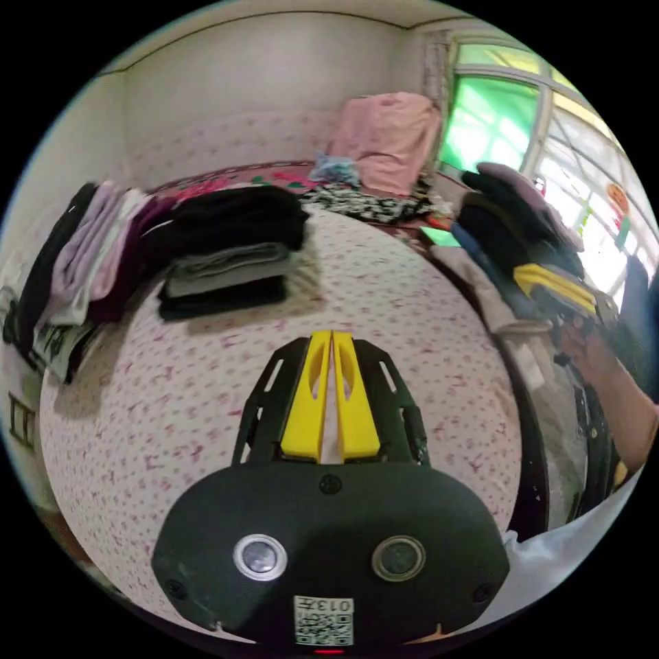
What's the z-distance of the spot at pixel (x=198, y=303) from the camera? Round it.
Roughly 6 in.
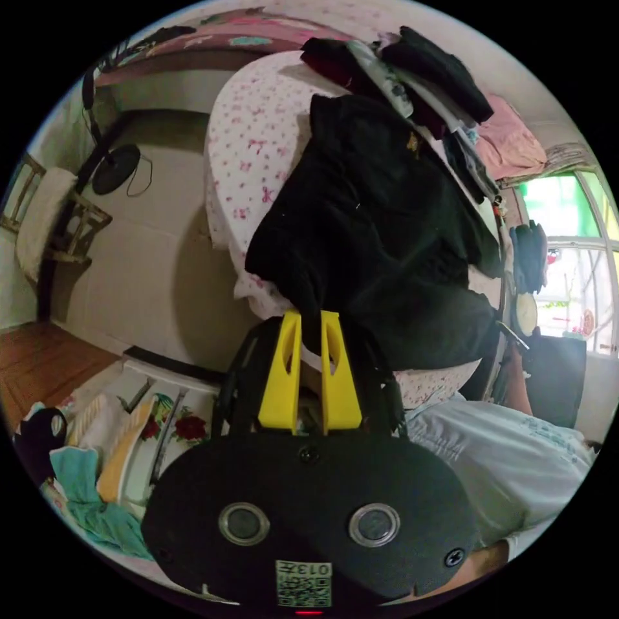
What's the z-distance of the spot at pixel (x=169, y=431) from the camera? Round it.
Roughly 13 in.
